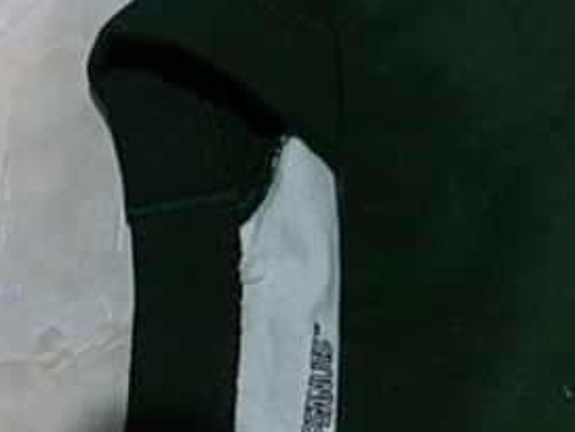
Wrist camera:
[request] What's the distance from my viewpoint to pixel (220, 224)? No need to be exact. Answer in a sentence.
[reply] Pixel (220, 224) sits 0.15 m from the camera.
[request] How much distance lies between pixel (397, 399) and pixel (220, 224), point to point? No need to be exact. Answer in a sentence.
[reply] As the crow flies, pixel (397, 399) to pixel (220, 224) is 0.05 m.
[request] From the camera, how far is pixel (32, 342)? No need to be exact. Answer in a sentence.
[reply] Pixel (32, 342) appears at a camera distance of 0.15 m.
[request] Between pixel (142, 116) and pixel (552, 127), what's the distance? No need to be exact. Answer in a sentence.
[reply] distance from pixel (142, 116) to pixel (552, 127) is roughly 0.09 m
[request] Camera-to-pixel (285, 127) range? No need to be exact. Answer in a sentence.
[reply] Looking through the camera, pixel (285, 127) is about 0.15 m away.
[request] Estimate the distance from the camera to pixel (397, 399). No need to be exact. Answer in a sentence.
[reply] In this image, the depth of pixel (397, 399) is roughly 0.14 m.
[request] I'd like the distance from the camera to pixel (331, 57). No need to be exact. Answer in a sentence.
[reply] Pixel (331, 57) appears at a camera distance of 0.16 m.
